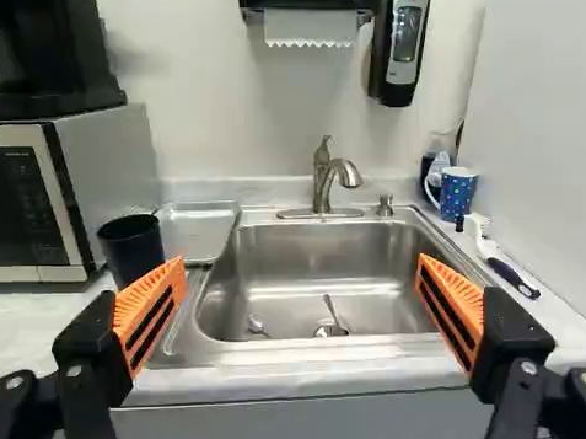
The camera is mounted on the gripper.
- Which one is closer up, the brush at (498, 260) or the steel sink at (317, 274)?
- The brush.
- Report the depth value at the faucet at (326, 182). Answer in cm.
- 79.9 centimetres.
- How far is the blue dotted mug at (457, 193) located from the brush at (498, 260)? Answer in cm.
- 23.2 centimetres.
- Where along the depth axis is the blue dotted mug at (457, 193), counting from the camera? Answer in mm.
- 806 millimetres.
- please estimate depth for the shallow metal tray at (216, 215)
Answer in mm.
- 872 millimetres.
